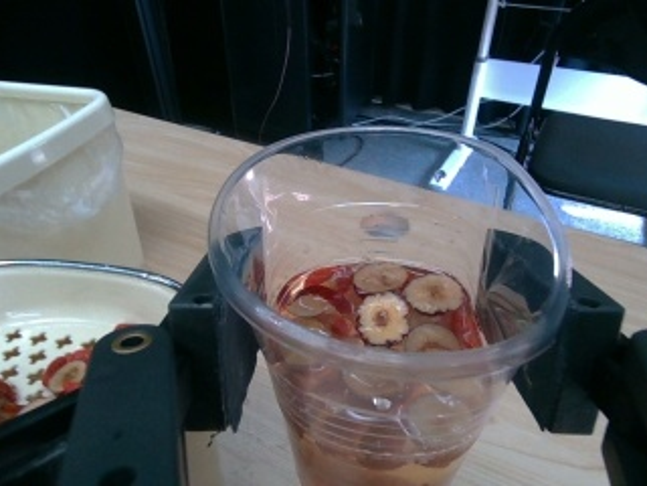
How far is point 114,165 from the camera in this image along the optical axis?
31.7 centimetres

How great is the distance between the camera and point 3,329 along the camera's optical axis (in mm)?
200

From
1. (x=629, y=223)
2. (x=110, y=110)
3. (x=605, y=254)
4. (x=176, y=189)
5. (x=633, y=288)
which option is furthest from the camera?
(x=629, y=223)

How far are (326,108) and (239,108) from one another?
1.232 feet

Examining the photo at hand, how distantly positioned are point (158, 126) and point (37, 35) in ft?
3.274

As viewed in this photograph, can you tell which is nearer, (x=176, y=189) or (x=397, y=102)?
(x=176, y=189)

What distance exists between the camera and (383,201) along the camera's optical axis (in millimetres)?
137

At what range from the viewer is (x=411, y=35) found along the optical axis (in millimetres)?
1998

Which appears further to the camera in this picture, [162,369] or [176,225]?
[176,225]

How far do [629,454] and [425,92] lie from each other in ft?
7.358

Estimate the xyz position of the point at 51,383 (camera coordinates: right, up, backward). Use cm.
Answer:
(-10.6, -5.5, -17.2)

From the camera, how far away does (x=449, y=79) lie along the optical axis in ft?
6.711

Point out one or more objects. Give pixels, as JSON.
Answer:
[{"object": "clear plastic cup", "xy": [387, 304]}]

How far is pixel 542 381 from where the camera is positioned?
0.258ft

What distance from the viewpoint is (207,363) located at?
2.93 inches

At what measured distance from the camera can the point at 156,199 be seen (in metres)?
0.480

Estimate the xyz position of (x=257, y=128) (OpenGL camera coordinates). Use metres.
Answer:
(-0.257, 0.449, -1.730)

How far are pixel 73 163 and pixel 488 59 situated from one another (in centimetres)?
166.7
